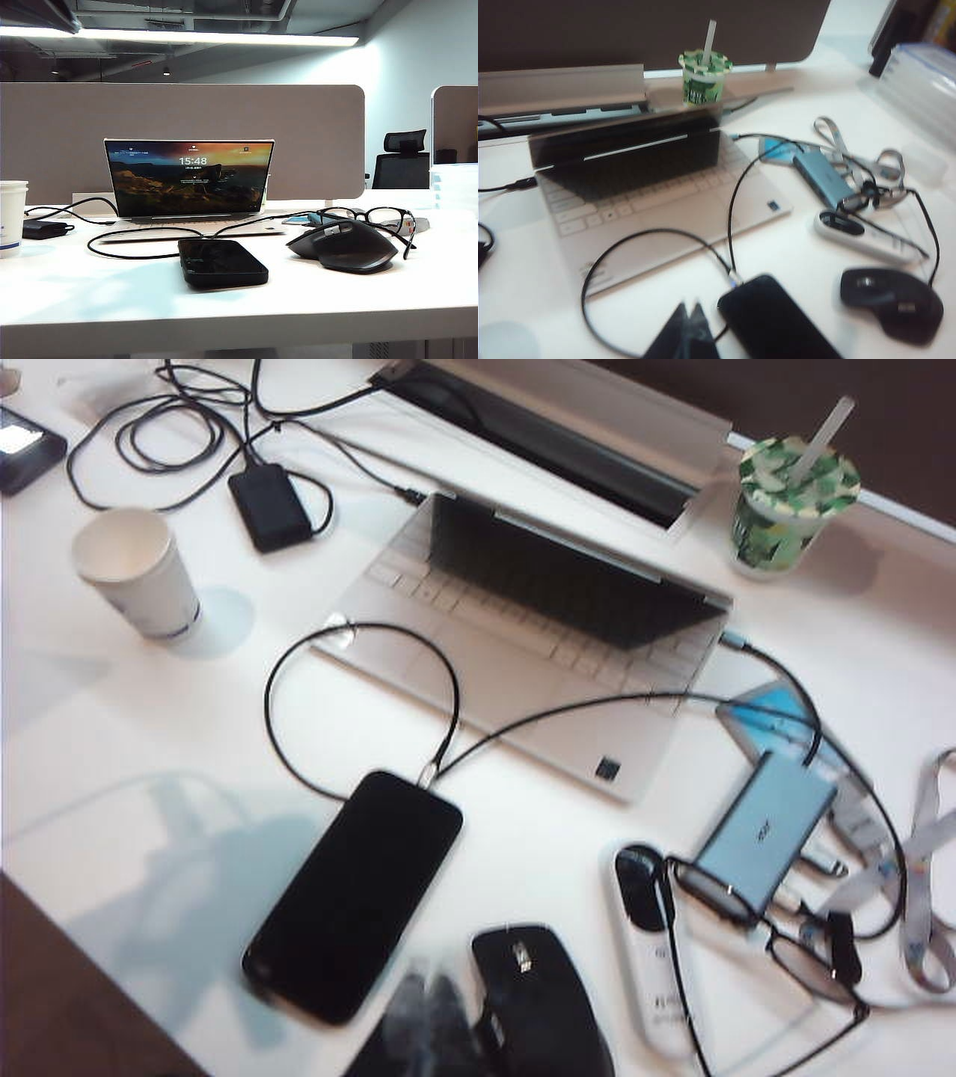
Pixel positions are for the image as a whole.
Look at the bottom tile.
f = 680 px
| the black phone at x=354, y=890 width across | 8.3 centimetres |
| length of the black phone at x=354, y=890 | 16.0 centimetres |
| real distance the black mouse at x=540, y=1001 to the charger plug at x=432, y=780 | 17.4 centimetres |
